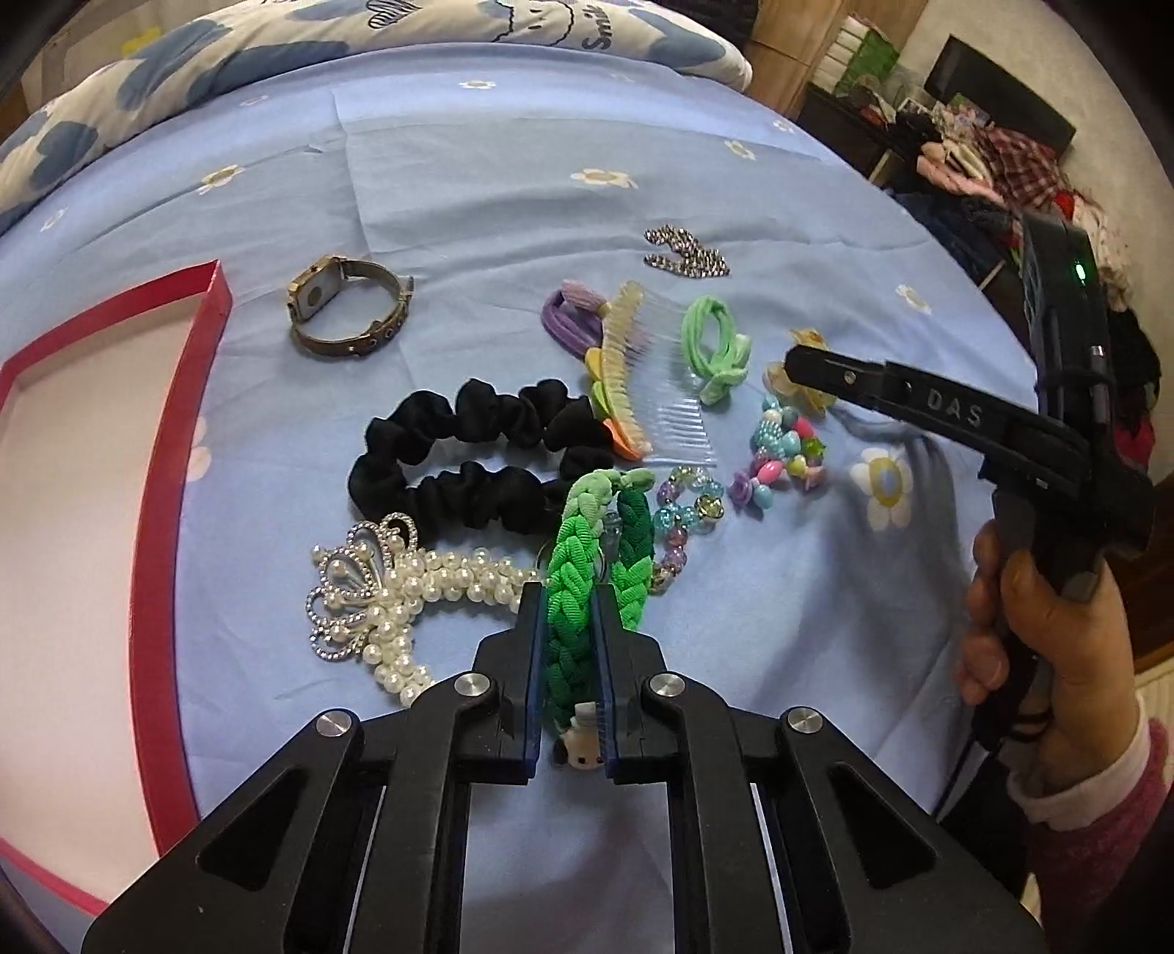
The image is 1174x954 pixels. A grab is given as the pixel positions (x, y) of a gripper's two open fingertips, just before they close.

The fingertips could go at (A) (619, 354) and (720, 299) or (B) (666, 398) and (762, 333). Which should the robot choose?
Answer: B

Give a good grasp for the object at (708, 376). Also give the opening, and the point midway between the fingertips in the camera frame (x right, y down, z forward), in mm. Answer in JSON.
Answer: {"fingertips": [[651, 335], [766, 368]], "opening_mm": 62, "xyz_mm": [70, -64, 205]}

